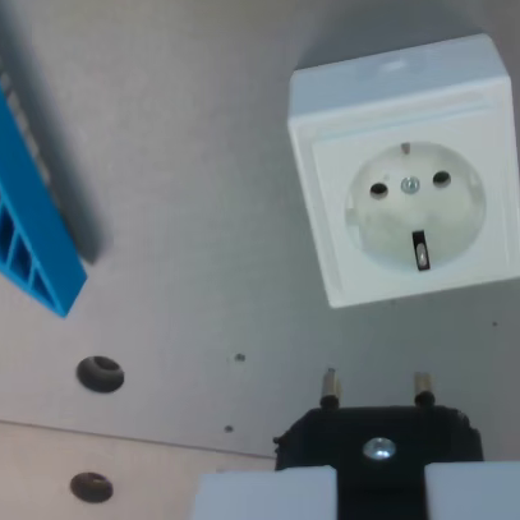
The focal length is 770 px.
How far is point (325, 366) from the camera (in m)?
0.304
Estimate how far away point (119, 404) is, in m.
0.311
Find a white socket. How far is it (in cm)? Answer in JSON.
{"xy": [403, 134], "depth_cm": 20.7}
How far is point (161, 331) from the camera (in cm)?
29.5
